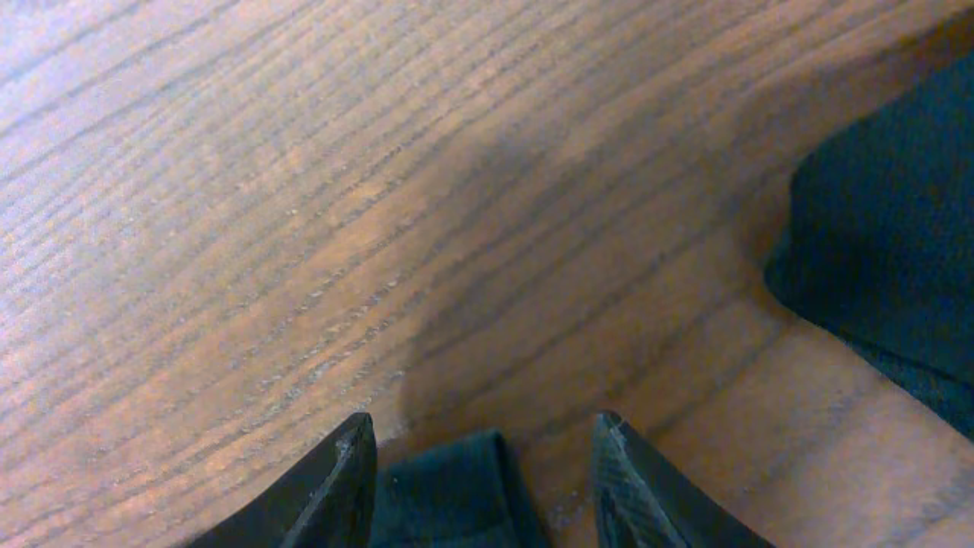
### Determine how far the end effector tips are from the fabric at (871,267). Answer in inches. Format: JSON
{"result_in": 3.0}

